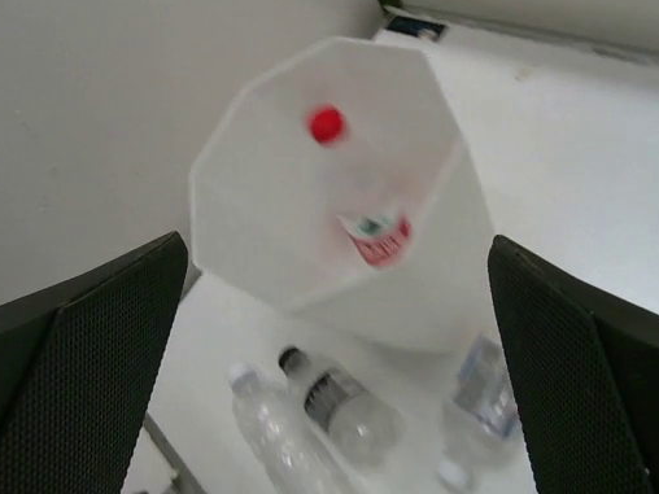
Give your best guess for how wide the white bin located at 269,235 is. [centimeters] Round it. It's about 22 centimeters across.
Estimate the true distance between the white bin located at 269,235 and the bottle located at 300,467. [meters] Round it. Just about 0.24 meters.
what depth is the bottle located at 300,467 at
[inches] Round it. Looks like 20 inches.
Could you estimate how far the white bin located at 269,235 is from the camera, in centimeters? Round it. Around 46 centimeters.
